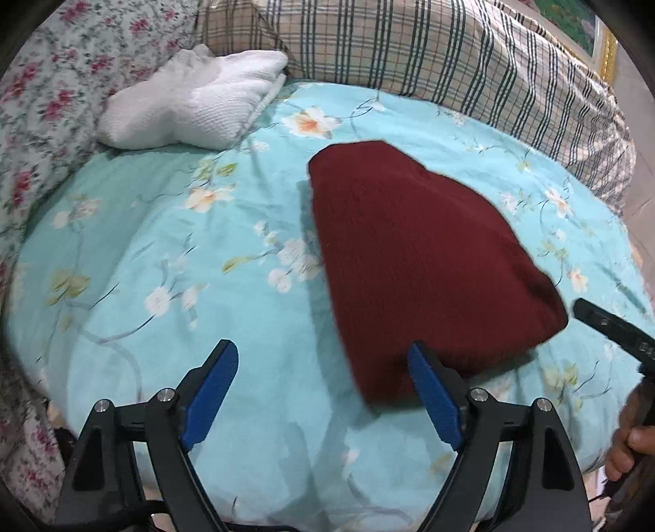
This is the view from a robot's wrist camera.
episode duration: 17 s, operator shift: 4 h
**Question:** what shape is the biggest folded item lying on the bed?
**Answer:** It's roughly a rectangle with rounded corners.

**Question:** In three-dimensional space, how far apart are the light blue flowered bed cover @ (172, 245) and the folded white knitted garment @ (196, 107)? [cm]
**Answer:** 24.2 cm

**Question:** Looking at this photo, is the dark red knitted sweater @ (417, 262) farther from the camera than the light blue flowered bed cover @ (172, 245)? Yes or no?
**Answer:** no

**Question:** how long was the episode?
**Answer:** The episode was 17 s long.

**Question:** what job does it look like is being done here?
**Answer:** Folding or tidying clothes

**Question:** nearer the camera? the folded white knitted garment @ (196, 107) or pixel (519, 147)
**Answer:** the folded white knitted garment @ (196, 107)

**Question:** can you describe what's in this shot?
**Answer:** A gripper with blue-padded jaws is over a bed with a light blue floral cover, where a dark red folded knit and a white folded item are lying, with patterned fabric around the edges and a hand at the right.

